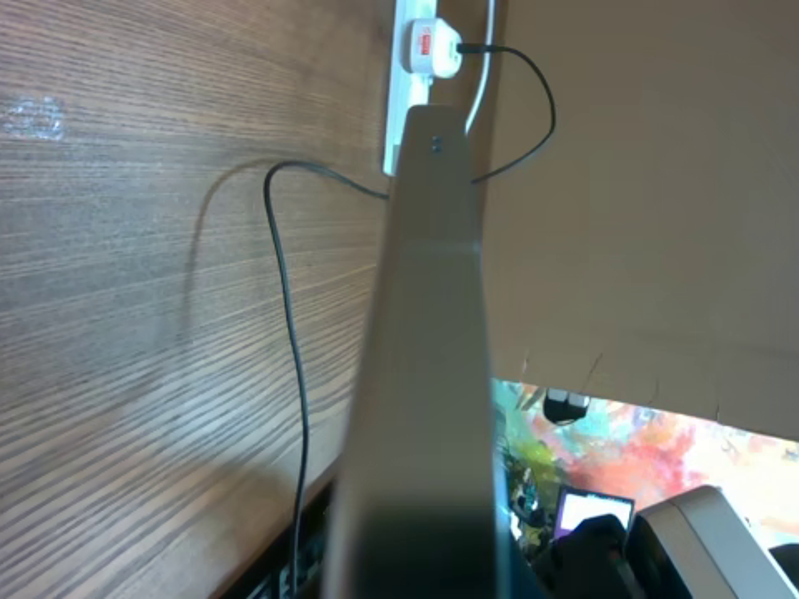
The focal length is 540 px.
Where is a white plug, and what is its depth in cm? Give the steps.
Location: (435, 59)
Opposite edges: (410, 48), (456, 48)
Span in the image = 456 - 410 = 46 px
Real span ~ 4.5 cm
Depth = focal length * real span / span in the image = 540 * 4.5 / 46 = 52.8 cm
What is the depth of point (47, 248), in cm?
24.5
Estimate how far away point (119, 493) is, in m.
0.307
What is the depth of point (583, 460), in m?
2.603
